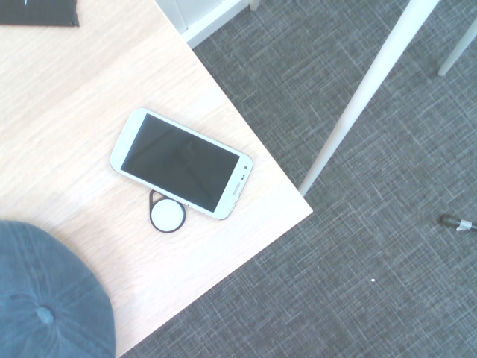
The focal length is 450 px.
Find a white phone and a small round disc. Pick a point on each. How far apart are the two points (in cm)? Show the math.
White phone: pixel (182, 163), depth ≈ 43.9 cm
Small round disc: pixel (166, 215), depth ≈ 44.3 cm
Difference in the image plane ≈ 5.4 cm
Depth difference = 44.3 − 43.9 = 0.4 cm
Straight-line distance = √(difference in the image plane² + depth difference²) = √(5.4² + 0.4²) = 5.4 cm
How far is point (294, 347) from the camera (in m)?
1.236
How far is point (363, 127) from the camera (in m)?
1.261
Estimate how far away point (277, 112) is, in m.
1.299
